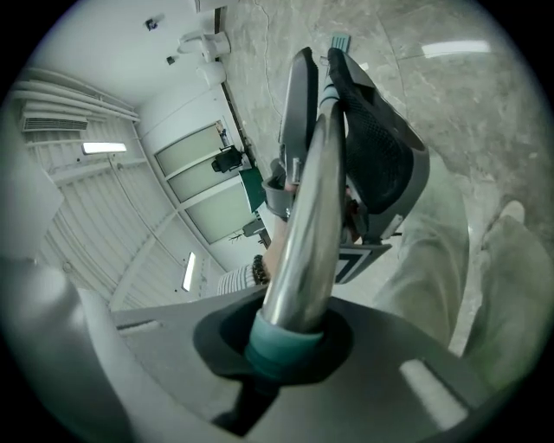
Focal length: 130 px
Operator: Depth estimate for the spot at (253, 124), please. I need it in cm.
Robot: 212.2 cm
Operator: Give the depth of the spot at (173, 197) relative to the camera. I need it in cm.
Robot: 333.5 cm
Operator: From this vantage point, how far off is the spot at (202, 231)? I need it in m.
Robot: 4.110 m
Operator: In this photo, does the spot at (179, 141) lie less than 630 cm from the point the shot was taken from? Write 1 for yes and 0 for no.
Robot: 1
